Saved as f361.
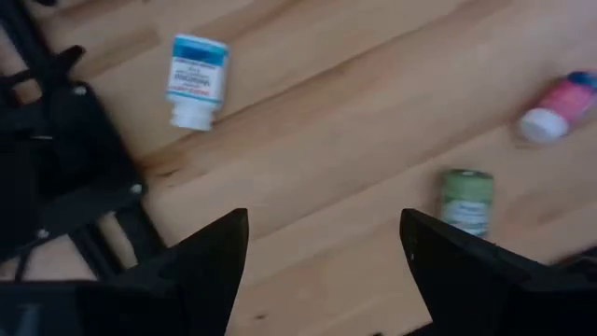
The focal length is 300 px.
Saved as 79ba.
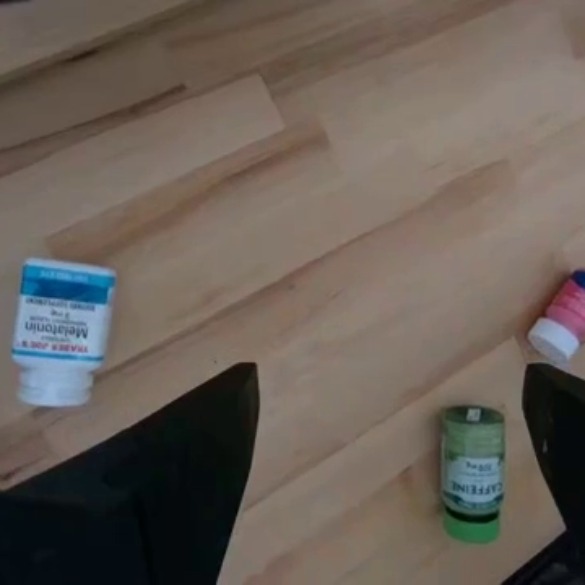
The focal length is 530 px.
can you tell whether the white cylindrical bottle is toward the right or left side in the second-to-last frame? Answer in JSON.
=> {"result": "left"}
